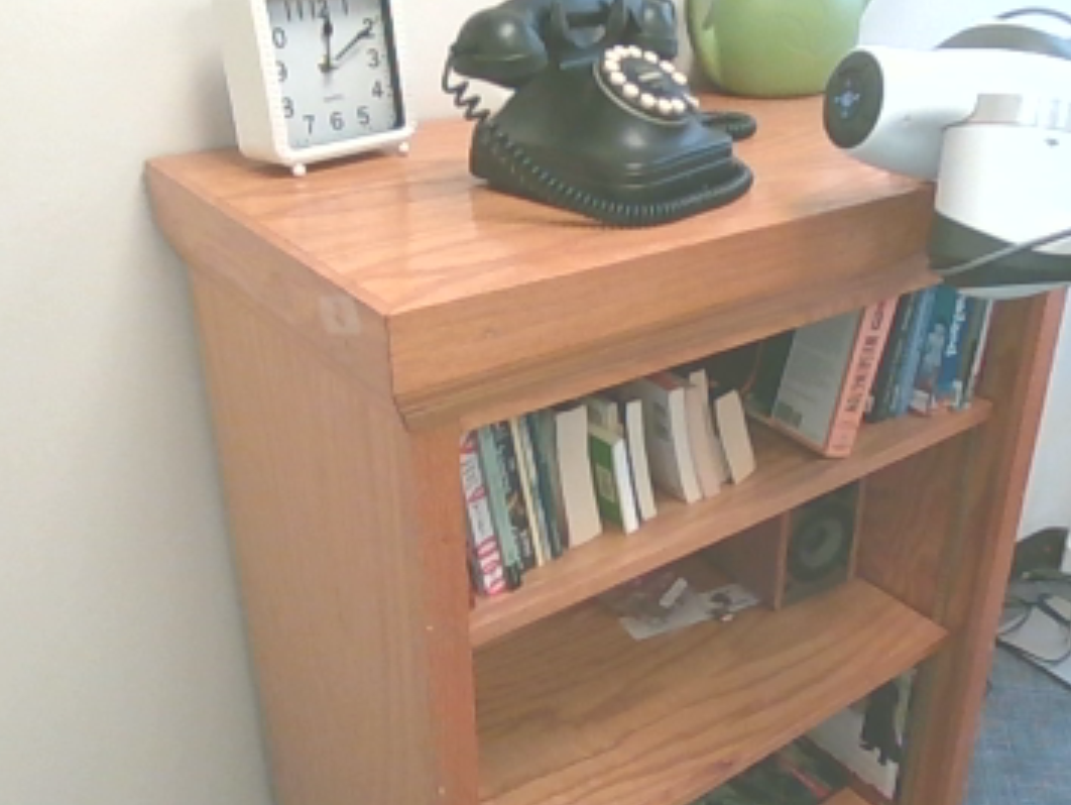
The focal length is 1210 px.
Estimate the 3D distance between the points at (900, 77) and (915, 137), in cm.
4.6
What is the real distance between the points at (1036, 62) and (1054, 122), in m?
0.04
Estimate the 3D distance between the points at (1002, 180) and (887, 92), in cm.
10.0
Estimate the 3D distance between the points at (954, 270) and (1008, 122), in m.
0.10
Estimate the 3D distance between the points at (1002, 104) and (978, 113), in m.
0.02
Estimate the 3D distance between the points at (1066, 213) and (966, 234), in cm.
6.8
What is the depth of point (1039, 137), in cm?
79.8
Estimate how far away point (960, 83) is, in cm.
81.2
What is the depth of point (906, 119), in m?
0.83
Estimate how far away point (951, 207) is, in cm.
82.9
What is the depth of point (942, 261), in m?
0.84
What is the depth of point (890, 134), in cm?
84.1
